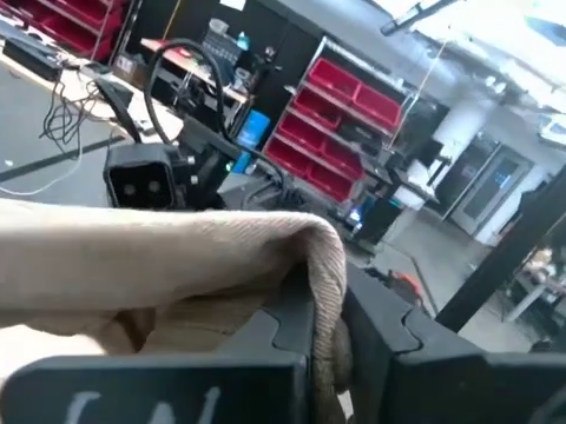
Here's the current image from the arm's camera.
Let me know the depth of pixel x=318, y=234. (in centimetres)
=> 9
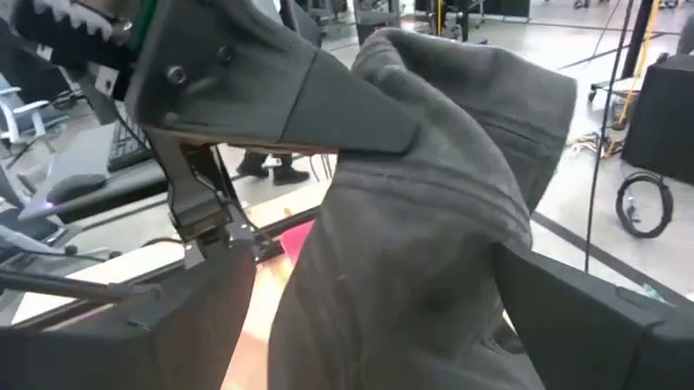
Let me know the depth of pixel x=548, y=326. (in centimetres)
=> 8
